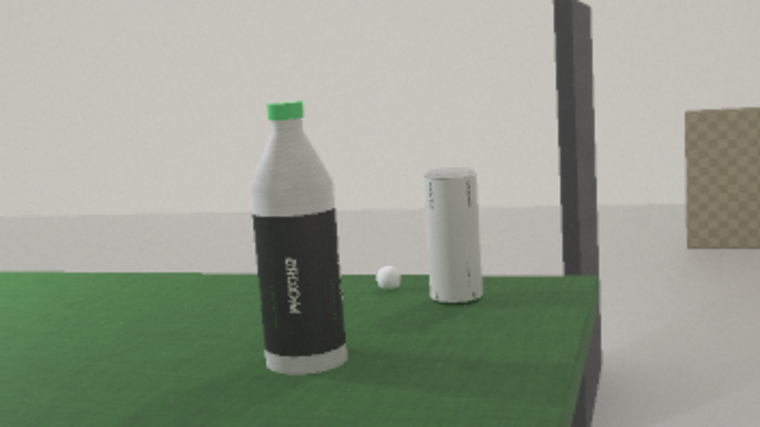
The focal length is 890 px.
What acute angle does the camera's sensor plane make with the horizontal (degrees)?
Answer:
80
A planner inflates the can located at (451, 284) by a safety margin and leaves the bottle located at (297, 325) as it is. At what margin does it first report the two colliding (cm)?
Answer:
15.6
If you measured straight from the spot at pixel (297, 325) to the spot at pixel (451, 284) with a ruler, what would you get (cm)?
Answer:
22.2
